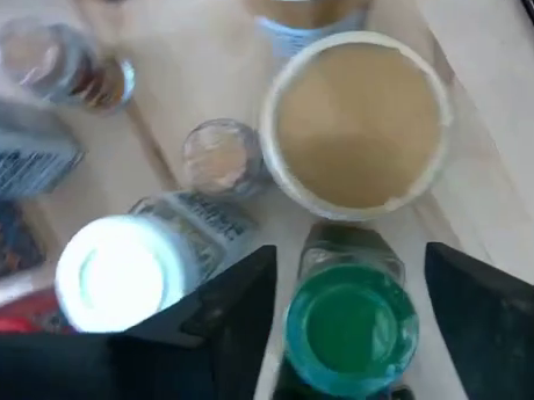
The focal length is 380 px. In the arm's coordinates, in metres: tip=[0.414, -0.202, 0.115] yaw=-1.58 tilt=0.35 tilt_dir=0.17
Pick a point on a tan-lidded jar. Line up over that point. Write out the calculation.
Tan-lidded jar: pixel (303, 11)
Where the gripper would land: (347, 259)
Gap right in the picture ≈ -0.014 m
Gap up in the picture ≈ 0.080 m
Picture right, in the arm's axes = (cos(yaw), sin(yaw)) = (cos(-1.58), sin(-1.58)) = (-0.009, -1.000)
Picture up, in the arm's axes = (-sin(yaw), cos(yaw)) = (1.000, -0.009)
Move = gap right × picture right + gap up × picture up = -0.014 × (-0.009, -1.000) + 0.080 × (1.000, -0.009) = (0.080, 0.013) m
Target = tip + move = (0.414, -0.202) + (0.080, 0.013) = (0.494, -0.189) m
Length of the move = √(0.080² + 0.013²) = 0.081 m
Lined up before the move (within 0.02 m)? 0.081 ≥ 0.02, so no
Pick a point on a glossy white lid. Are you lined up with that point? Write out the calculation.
Glossy white lid: pixel (128, 270)
Where the gripper would land: (347, 259)
Gap right in the picture ≈ -0.072 m
Gap up in the picture ≈ -0.006 m
Picture right, in the arm's axes = (cos(yaw), sin(yaw)) = (cos(-1.58), sin(-1.58)) = (-0.009, -1.000)
Picture up, in the arm's axes = (-sin(yaw), cos(yaw)) = (1.000, -0.009)
Move = gap right × picture right + gap up × picture up = -0.072 × (-0.009, -1.000) + (-0.006) × (1.000, -0.009) = (-0.005, 0.072) m
Target = tip + move = (0.414, -0.202) + (-0.005, 0.072) = (0.409, -0.130) m
Length of the move = √((-0.005)² + 0.072²) = 0.072 m
Lined up (within 0.02 m)? 0.072 ≥ 0.02, so no
